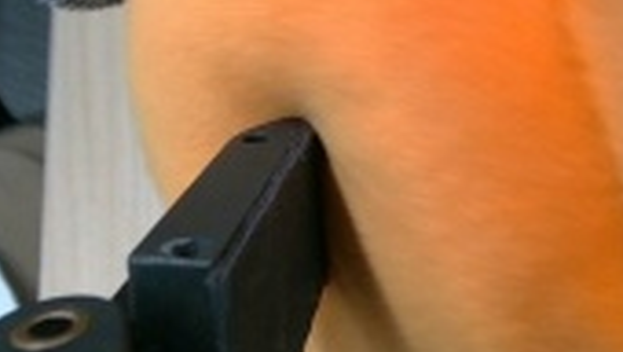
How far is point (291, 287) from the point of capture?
0.277 ft

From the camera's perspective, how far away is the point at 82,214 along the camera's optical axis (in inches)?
9.65

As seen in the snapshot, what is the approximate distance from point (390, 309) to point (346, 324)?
11 millimetres

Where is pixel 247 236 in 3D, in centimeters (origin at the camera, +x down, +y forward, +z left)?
(0.5, 7.4, 0.5)

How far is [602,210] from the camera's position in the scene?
8.6cm

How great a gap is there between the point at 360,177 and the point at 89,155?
18.3 centimetres

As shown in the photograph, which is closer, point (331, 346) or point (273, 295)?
point (273, 295)

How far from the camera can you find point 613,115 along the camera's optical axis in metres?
0.093

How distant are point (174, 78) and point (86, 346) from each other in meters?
0.046

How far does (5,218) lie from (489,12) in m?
0.294

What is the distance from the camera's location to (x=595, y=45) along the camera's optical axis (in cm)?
9.3

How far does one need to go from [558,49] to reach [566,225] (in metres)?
0.027

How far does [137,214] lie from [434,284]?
0.169m

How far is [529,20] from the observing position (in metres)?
0.094

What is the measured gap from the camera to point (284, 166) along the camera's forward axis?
0.085 m

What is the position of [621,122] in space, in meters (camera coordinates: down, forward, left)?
(-0.006, 0.093, -0.038)

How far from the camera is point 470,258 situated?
7.8 cm

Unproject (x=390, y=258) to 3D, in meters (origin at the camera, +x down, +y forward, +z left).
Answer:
(0.009, 0.085, -0.009)

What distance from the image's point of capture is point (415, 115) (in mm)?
85
